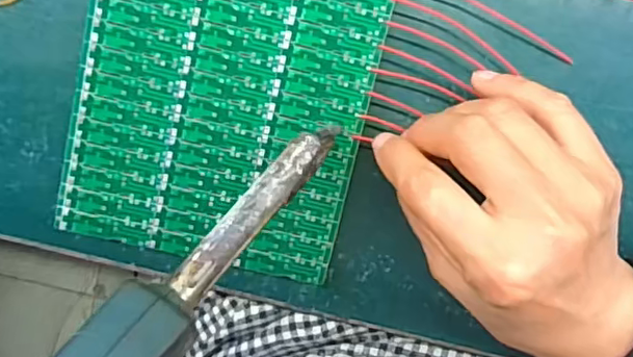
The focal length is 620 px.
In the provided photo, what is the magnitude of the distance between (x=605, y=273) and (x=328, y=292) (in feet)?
0.433

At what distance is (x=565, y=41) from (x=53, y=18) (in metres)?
0.235

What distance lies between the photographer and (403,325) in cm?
31.7

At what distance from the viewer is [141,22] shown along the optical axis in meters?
0.278

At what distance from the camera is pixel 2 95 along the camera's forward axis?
298 millimetres

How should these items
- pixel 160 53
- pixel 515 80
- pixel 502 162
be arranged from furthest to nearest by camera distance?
pixel 160 53, pixel 515 80, pixel 502 162

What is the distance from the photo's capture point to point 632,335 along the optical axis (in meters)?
0.252

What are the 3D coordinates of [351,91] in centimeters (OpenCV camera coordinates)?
(1.7, -3.9, 28.2)

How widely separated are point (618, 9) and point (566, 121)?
0.273 feet

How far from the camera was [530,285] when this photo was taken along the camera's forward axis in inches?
8.54

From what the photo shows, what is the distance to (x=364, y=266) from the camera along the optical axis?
1.020ft

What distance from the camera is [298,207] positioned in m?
0.293

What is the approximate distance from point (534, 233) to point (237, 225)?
0.355ft

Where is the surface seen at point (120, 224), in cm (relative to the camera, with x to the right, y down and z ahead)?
(-8.9, 2.1, 29.5)

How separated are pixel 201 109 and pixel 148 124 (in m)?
0.025

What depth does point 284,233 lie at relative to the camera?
29.5cm

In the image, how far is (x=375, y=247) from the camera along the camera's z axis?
12.15 inches

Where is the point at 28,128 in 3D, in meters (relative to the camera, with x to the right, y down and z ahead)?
(-0.132, -0.023, 0.301)

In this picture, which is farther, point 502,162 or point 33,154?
point 33,154

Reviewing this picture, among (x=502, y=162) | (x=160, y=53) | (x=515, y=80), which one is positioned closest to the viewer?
(x=502, y=162)
